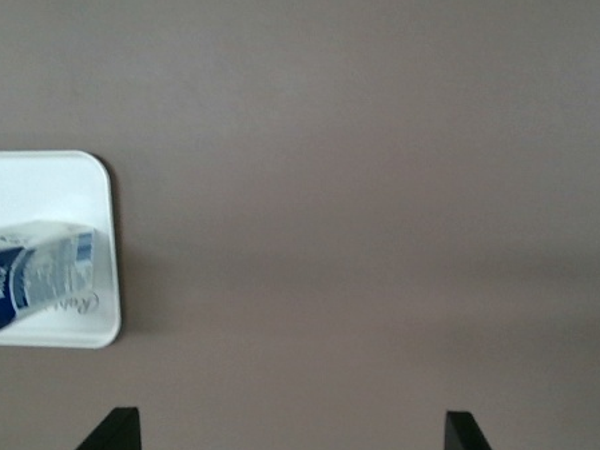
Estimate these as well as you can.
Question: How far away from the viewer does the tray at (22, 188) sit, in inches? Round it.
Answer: About 23in from the camera.

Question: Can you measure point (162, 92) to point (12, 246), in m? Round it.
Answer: I get 0.21m.

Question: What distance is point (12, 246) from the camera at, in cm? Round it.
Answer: 49cm from the camera.

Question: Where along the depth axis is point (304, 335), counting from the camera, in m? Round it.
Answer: 0.57m, roughly.

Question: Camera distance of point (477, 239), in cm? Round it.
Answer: It's 52cm away.

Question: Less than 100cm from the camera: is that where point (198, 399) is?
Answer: yep

